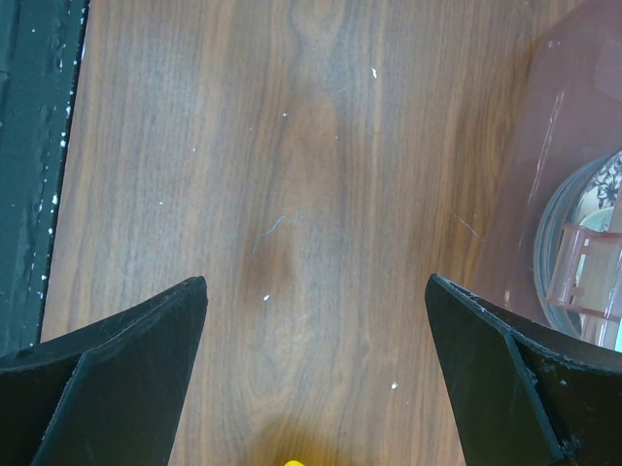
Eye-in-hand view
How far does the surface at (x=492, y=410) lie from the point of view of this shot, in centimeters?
roughly 9.4 centimeters
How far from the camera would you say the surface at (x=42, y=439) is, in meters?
roughly 0.065 meters
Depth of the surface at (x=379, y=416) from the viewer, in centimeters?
roughly 33.7 centimeters
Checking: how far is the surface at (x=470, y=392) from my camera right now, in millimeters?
roughly 106 millimeters
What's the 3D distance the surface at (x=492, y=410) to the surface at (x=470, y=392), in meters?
roughly 0.013 meters
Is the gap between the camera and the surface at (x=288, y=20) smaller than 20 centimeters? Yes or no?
no
